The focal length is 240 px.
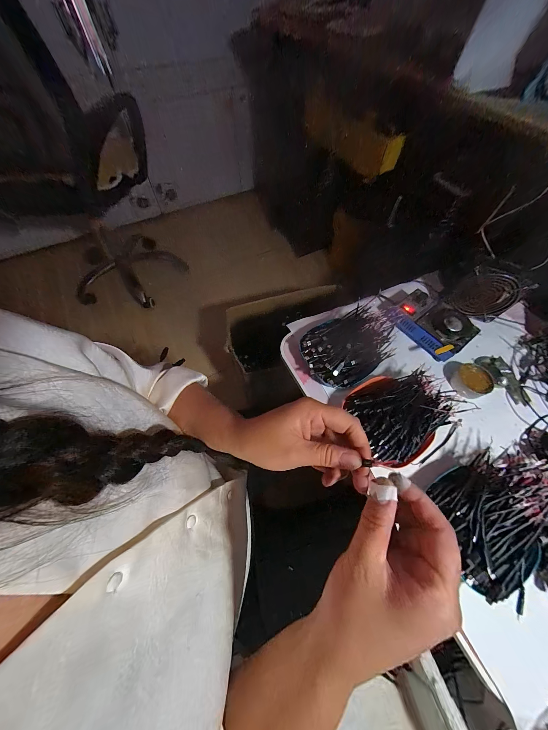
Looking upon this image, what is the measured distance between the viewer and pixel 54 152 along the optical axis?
60.9cm

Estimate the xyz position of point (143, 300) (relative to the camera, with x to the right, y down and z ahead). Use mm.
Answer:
(-611, -304, 1113)

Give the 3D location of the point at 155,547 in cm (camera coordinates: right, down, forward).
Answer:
(-9.8, 15.1, 19.7)

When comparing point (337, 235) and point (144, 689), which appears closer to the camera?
point (144, 689)

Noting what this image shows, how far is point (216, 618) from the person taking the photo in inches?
8.31

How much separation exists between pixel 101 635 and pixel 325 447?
194 mm

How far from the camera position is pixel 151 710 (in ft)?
0.505

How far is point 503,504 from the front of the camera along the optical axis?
0.322 m

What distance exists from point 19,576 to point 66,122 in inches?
31.46

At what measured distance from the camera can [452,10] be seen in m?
0.380

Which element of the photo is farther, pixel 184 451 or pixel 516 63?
pixel 516 63

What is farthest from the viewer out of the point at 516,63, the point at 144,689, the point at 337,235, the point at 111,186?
the point at 337,235

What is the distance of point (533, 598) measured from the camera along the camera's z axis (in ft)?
1.177

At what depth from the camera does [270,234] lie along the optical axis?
1.070m

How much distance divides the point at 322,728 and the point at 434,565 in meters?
0.134

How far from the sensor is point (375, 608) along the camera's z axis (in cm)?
14.9

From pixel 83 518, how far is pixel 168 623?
4.34 inches

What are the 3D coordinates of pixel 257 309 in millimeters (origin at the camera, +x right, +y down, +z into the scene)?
(-56, -197, 831)

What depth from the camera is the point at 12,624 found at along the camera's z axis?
12.8cm

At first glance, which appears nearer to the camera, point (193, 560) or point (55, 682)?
point (55, 682)

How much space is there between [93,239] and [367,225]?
1.172 metres

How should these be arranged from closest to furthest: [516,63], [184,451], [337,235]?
[184,451] < [516,63] < [337,235]

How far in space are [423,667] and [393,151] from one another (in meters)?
1.147
